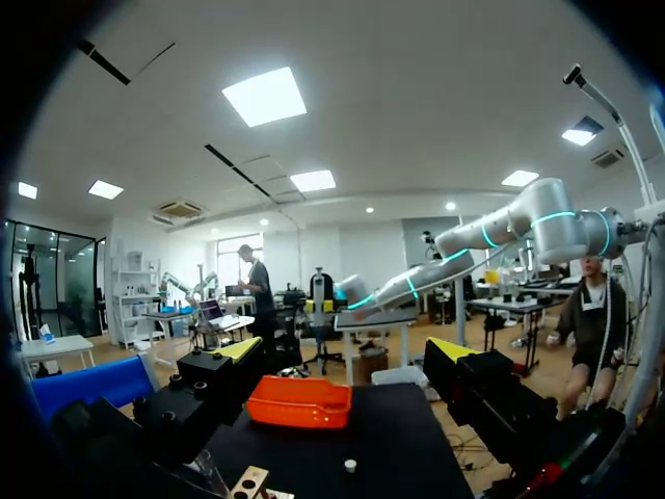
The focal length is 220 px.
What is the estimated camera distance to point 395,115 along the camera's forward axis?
1822 mm

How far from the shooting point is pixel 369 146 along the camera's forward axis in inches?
94.33

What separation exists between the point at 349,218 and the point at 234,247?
3344 mm

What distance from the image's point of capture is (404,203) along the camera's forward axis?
425.9 cm

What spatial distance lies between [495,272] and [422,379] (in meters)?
3.283

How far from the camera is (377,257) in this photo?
534.5 centimetres

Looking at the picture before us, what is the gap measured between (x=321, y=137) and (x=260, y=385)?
2.350m

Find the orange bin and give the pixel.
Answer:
(299, 400)

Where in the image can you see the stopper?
(350, 466)

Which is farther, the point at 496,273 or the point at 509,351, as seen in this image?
the point at 496,273

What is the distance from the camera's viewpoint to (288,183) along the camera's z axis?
3187mm

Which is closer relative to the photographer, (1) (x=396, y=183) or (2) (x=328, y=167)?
(2) (x=328, y=167)

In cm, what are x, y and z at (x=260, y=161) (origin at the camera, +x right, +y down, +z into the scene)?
(-103.8, -123.6, 243.1)

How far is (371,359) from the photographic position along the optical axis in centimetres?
219.5

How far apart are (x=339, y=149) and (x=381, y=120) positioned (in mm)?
690

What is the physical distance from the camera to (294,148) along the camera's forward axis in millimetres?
2286

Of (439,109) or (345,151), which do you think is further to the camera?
(345,151)

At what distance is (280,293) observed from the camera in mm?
4544

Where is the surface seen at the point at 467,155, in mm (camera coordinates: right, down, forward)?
(1741, -1478, 2500)
